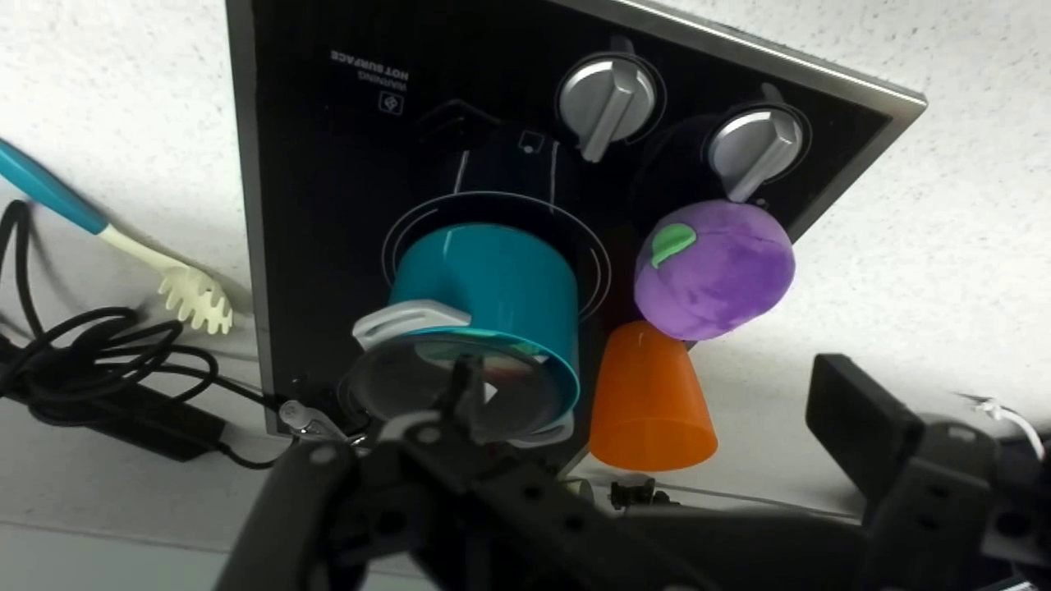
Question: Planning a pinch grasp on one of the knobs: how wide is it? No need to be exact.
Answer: 4 cm.

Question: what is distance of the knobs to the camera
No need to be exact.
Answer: 26 cm.

